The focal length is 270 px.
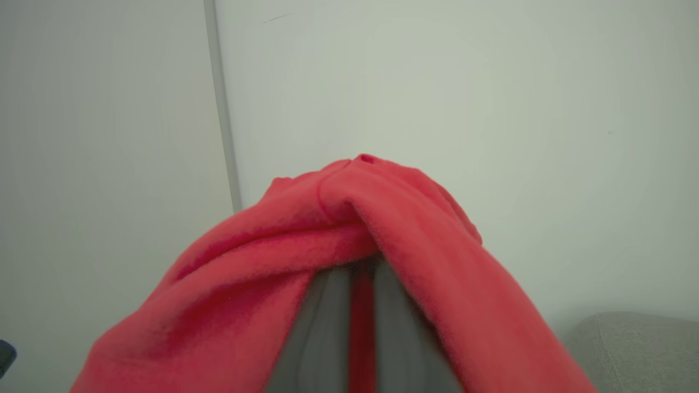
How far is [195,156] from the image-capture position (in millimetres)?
698

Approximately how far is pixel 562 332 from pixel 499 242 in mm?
204

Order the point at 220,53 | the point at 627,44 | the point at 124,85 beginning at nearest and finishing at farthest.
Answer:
the point at 627,44 → the point at 124,85 → the point at 220,53

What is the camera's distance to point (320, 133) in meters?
0.61

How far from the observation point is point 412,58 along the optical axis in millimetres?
481

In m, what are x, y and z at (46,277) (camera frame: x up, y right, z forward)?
(-0.155, -0.561, 0.474)

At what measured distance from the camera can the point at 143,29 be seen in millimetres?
542

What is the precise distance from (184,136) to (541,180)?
0.77 metres

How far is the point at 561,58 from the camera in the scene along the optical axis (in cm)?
38.5

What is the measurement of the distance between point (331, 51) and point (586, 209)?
53.7 centimetres

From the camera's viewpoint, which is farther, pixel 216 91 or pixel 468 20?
pixel 216 91

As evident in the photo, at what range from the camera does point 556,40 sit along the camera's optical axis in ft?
1.25

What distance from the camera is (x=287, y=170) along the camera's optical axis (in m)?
0.69

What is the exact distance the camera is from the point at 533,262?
478 mm

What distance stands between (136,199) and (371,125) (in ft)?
1.77

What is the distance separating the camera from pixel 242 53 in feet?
2.13

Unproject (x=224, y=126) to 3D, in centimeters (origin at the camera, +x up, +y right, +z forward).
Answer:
(18.9, -34.1, 74.5)

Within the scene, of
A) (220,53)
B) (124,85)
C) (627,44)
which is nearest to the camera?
(627,44)

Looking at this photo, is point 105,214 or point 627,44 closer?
point 627,44

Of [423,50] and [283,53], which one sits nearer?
[423,50]

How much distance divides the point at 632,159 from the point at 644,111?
67 mm

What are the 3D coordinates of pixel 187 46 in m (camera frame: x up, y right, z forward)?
(0.351, -0.380, 0.628)

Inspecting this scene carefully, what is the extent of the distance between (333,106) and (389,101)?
12.7 centimetres
